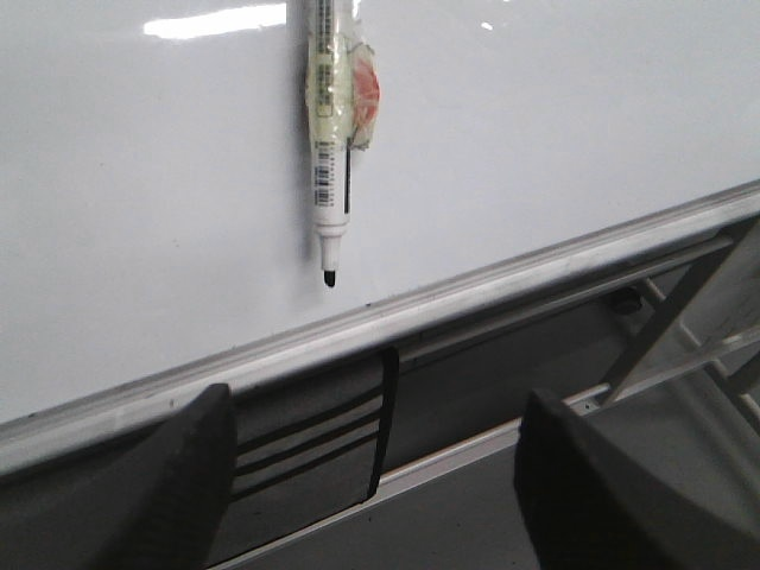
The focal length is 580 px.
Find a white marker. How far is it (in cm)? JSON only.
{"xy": [330, 18], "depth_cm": 19.9}
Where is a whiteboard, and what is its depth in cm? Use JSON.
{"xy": [542, 124], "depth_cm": 26.8}
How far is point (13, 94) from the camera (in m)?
0.190
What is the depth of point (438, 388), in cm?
115.0
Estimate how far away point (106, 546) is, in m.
0.062
